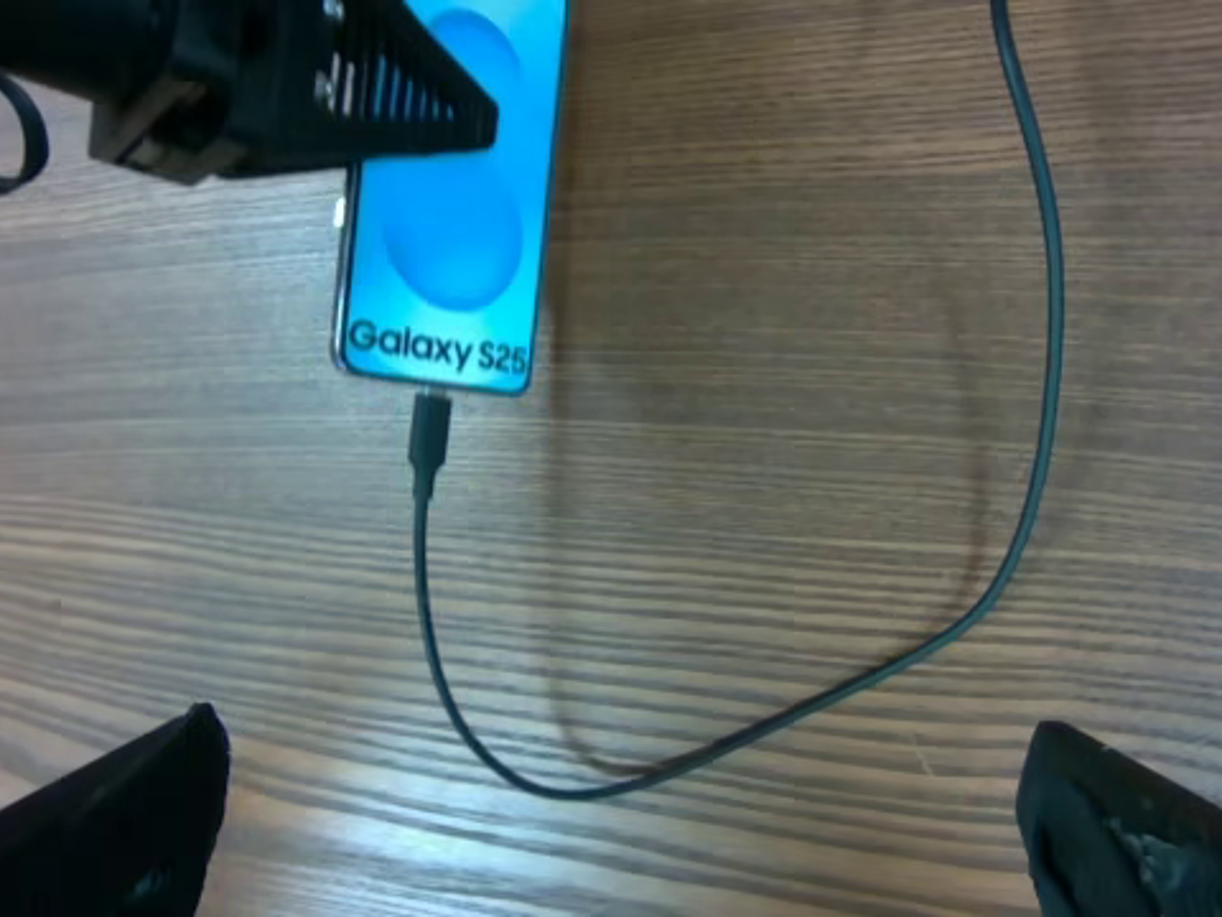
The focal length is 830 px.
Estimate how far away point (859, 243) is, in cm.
27.1
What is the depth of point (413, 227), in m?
0.259
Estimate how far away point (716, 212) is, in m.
0.284
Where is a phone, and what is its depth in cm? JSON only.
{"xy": [441, 266], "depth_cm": 26.4}
